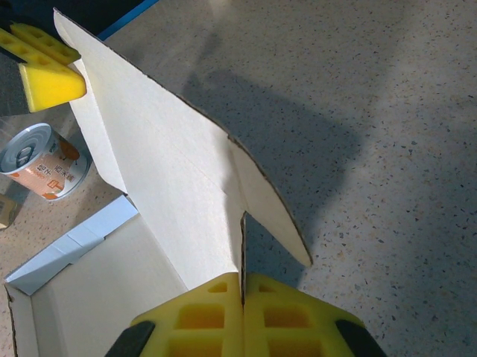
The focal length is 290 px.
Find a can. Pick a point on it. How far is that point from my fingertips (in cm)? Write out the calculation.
Where the fingertips would meet: pixel (243, 289), depth ~ 9.3 cm
Can: pixel (41, 163), depth ~ 32.4 cm
Ahead = object depth - fingertip depth = 32.4 - 9.3 = 23.1 cm
Right of the fingertips ~ -22.4 cm
Down from the fingertips ~ -5.4 cm
Straight-line distance = sqrt(ahead**2 + right**2 + down**2) = sqrt(23.1**2 + (-22.4)**2 + (-5.4)**2) = 32.6 cm
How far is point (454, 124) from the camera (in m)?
0.247
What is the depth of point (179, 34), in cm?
50.1
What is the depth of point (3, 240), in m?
0.355
